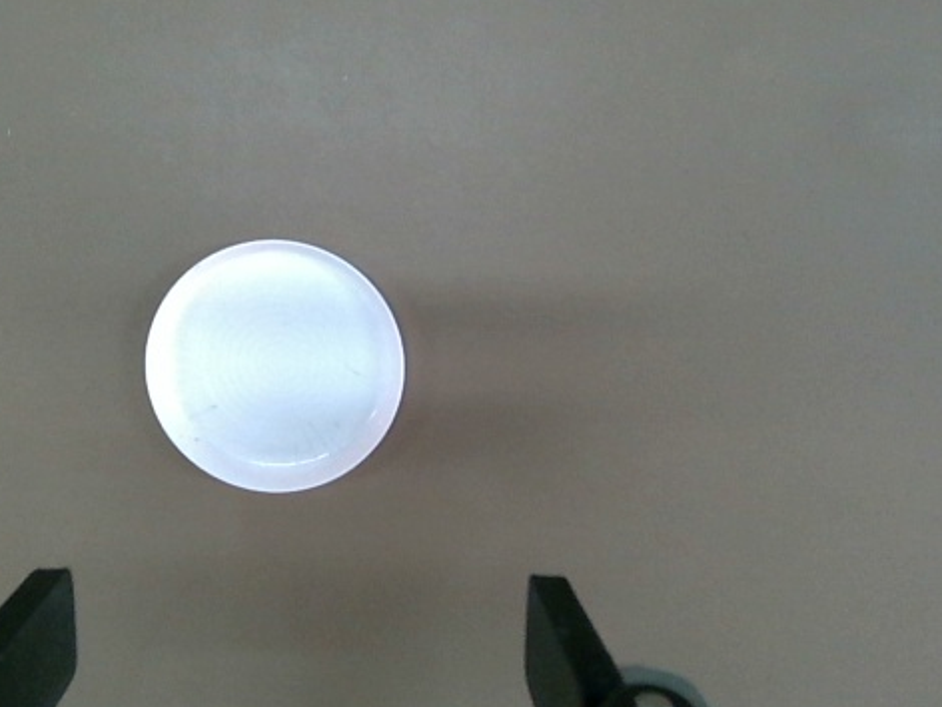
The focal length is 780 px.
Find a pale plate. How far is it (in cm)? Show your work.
Position in the image: (276, 366)
Edges: (144, 366), (404, 366)
Span in pixels = 404 - 144 = 260 px
True span: about 18.6 cm
Distance from the camera = focal length * true span / span in pixels = 780 * 18.6 / 260 = 55.8 cm
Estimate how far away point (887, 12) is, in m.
0.535
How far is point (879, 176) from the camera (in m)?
0.553
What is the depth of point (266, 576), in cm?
59.8
